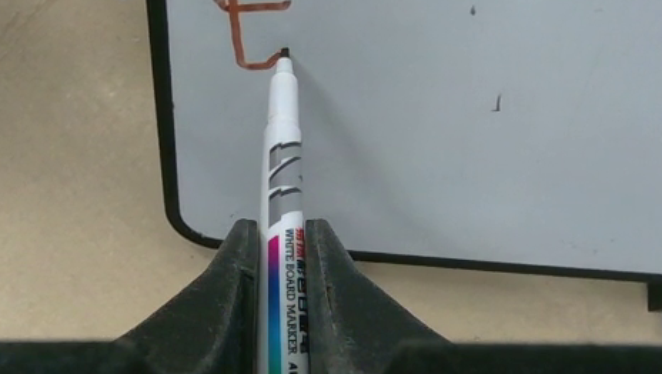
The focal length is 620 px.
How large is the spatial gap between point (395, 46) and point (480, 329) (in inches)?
5.96

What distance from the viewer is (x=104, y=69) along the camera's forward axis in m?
0.271

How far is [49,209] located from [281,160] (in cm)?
15.8

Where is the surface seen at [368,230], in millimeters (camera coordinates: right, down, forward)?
(14, 17, 241)

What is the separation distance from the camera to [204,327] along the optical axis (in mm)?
82

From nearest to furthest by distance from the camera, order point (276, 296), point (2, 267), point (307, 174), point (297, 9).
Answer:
point (276, 296)
point (297, 9)
point (307, 174)
point (2, 267)

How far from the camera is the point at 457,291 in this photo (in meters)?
0.283

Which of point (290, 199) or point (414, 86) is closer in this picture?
point (290, 199)

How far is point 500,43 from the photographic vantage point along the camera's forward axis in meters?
0.183

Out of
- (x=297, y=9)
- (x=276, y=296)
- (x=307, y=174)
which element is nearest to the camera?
(x=276, y=296)

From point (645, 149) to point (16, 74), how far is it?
0.253 m

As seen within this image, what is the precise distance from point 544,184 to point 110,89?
7.28 inches

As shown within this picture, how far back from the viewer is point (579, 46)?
18.4 cm

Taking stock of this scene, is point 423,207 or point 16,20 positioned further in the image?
point 16,20

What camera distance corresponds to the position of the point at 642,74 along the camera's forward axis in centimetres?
19.1

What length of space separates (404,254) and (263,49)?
0.108m

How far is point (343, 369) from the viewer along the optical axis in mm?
65

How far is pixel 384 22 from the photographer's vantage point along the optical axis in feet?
0.582

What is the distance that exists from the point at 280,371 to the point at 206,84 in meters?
0.111

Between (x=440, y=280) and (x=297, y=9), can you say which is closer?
(x=297, y=9)

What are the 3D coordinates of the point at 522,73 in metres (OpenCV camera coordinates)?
(0.058, -0.034, 0.190)

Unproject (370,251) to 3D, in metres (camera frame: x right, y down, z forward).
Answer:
(0.015, 0.026, 0.250)

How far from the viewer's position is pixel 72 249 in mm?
260
